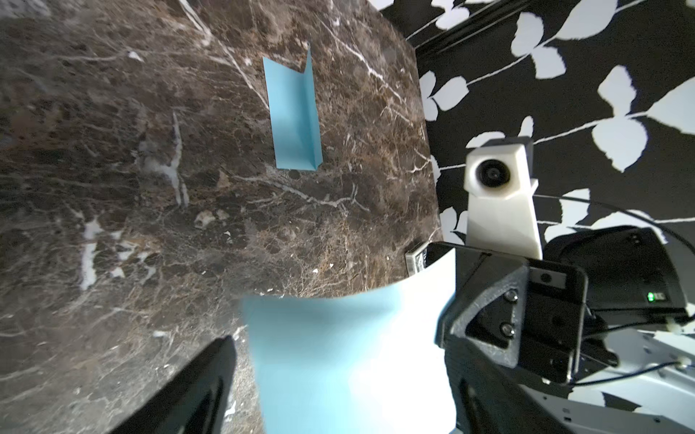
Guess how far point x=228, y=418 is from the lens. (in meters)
0.20
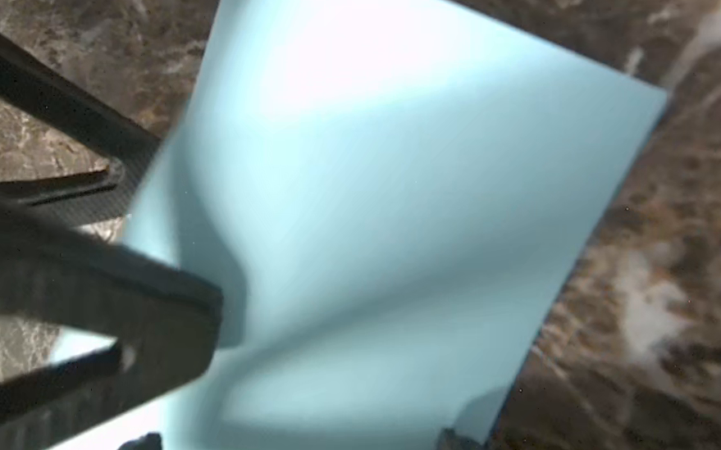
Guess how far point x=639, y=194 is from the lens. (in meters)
0.09
